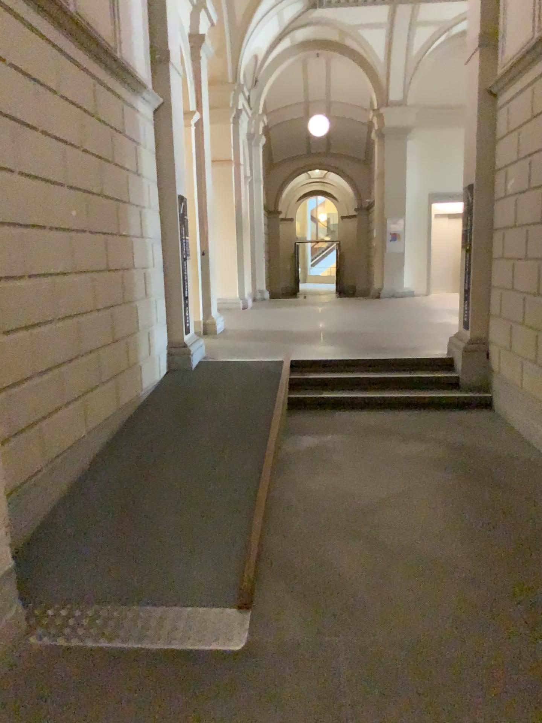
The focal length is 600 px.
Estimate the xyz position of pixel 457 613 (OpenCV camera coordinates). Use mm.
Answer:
(822, 1137, 2621)

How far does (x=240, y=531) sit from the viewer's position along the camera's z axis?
3279mm

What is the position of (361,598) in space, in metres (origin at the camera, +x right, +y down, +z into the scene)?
(0.42, 1.12, 2.74)

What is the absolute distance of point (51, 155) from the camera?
360 cm

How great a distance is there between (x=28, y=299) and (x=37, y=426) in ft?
2.33

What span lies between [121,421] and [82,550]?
1.82 m

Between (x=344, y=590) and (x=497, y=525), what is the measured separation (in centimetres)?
114

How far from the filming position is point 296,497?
3.89m

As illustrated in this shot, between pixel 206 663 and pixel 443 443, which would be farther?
pixel 443 443

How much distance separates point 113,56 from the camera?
4801mm

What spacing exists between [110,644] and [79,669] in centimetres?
17

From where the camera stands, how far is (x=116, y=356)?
479cm

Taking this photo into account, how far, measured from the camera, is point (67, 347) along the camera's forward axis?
382 cm

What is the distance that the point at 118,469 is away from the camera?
4066mm

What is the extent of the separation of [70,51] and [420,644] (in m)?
4.02

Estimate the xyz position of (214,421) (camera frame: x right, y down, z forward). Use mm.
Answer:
(-455, 554, 4922)

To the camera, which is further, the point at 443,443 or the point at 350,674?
the point at 443,443

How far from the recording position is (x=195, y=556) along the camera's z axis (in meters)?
3.05

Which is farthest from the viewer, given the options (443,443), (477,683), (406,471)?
(443,443)

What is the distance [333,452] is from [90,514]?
201 cm

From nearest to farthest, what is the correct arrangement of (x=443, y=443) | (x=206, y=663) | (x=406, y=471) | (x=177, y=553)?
(x=206, y=663) → (x=177, y=553) → (x=406, y=471) → (x=443, y=443)

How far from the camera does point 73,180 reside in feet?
12.9
